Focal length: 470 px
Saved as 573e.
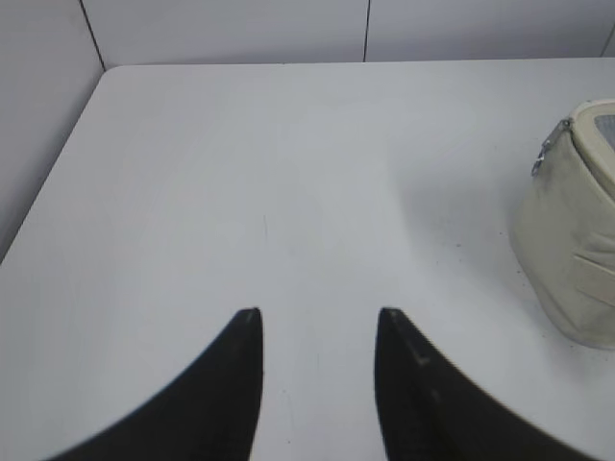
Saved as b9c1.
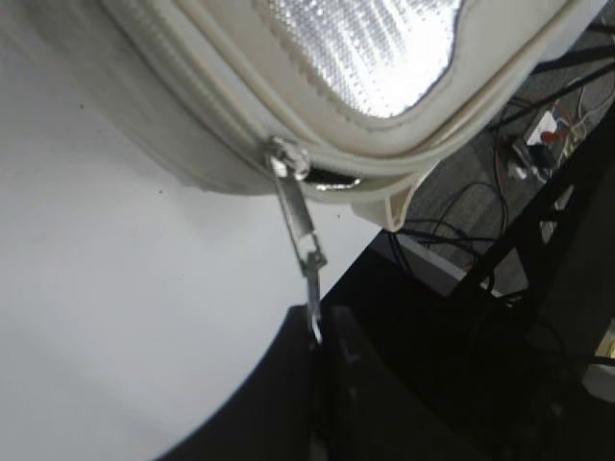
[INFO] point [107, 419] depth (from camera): 9.6 inches
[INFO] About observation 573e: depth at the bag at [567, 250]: 14.1 inches
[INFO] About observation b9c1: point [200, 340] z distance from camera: 10.4 inches
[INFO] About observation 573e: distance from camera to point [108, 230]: 19.2 inches
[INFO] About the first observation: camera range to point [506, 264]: 17.5 inches
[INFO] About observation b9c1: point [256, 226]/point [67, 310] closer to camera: point [67, 310]
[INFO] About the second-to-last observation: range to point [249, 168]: 21.5 inches
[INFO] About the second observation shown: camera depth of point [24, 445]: 8.9 inches
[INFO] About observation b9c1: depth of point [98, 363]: 9.4 inches
